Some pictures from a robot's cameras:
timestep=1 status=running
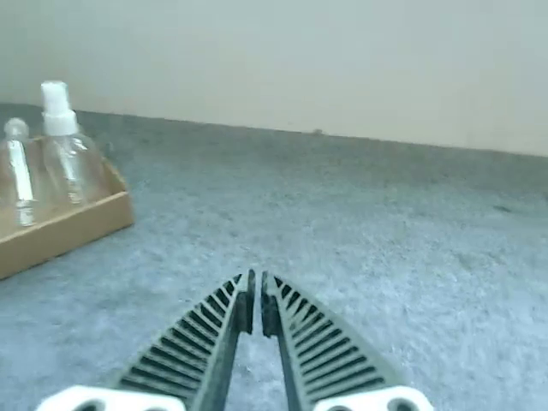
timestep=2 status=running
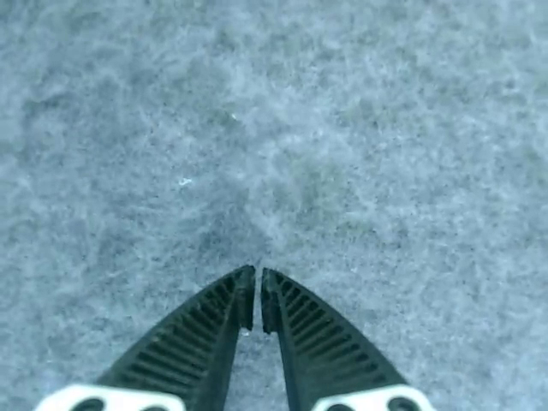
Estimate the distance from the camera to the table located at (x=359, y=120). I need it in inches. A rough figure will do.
6 in
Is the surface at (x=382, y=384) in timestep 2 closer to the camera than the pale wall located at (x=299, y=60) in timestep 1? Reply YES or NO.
YES
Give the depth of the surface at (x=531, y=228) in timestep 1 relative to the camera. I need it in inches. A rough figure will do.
16 in
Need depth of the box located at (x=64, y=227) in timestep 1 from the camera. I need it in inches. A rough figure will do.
13 in
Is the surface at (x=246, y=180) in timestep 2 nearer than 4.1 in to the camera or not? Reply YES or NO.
NO
